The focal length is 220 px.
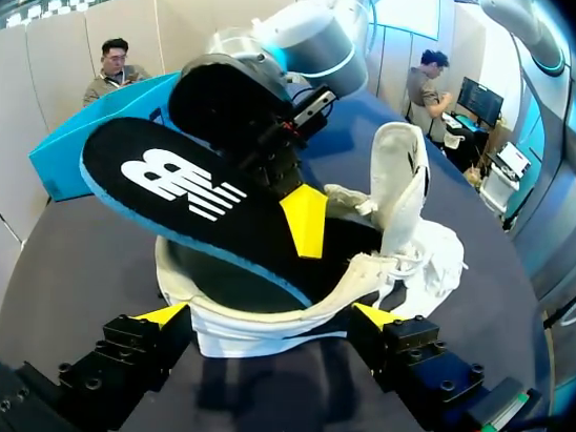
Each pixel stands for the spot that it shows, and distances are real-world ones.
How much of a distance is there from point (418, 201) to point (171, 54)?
2.65 metres

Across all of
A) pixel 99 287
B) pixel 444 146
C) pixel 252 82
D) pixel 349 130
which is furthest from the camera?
pixel 444 146

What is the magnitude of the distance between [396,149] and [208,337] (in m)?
0.18

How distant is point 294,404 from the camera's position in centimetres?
13.3

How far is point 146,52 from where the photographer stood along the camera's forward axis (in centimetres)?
150.6

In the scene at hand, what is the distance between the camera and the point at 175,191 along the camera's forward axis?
0.08 meters

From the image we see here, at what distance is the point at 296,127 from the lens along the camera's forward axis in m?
0.16

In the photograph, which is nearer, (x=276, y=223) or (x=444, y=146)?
(x=276, y=223)

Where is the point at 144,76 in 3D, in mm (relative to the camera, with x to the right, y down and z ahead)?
(-1084, -1109, 1203)

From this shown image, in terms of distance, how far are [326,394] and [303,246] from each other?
0.445 ft

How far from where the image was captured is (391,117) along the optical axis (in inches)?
22.96

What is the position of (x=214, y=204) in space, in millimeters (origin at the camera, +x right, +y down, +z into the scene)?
(-32, -5, 94)

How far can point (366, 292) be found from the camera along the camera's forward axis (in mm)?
115

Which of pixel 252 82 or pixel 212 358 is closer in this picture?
pixel 252 82

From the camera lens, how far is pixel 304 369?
156 millimetres

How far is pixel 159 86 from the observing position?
0.33m

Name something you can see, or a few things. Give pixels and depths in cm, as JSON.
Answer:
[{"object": "insole", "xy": [190, 191], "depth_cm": 8.7}]

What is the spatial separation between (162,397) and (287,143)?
239 millimetres
